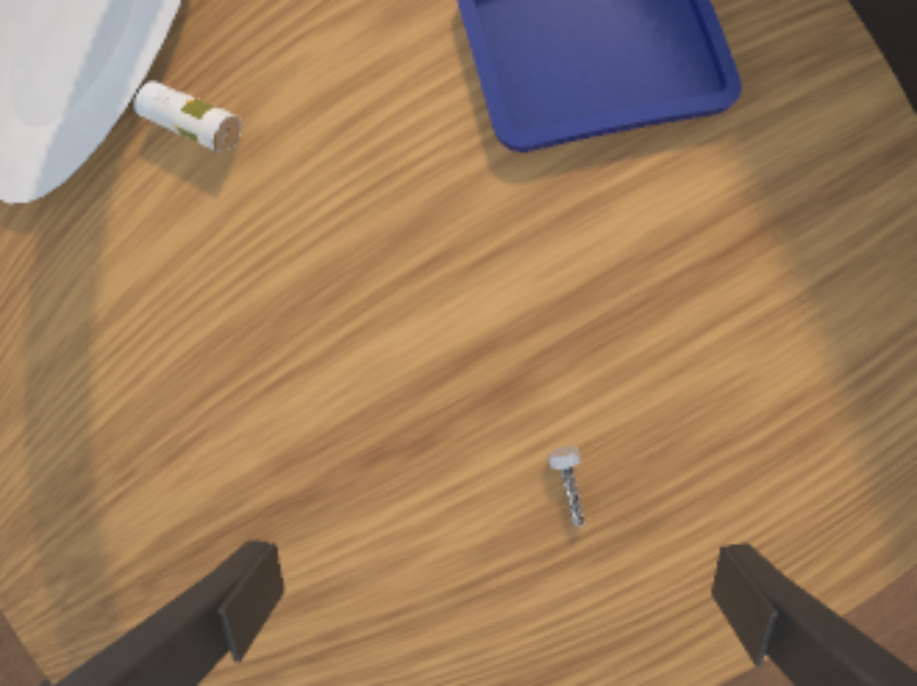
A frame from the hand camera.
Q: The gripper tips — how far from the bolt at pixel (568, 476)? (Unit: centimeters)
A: 12.7 cm
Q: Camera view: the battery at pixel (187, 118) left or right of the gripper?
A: Left
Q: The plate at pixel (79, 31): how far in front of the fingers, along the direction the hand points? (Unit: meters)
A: 0.157 m
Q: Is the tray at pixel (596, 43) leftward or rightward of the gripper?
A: Right
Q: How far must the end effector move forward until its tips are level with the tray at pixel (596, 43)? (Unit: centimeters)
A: 12.9 cm
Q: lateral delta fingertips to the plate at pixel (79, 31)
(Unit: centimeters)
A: 29.0 cm left
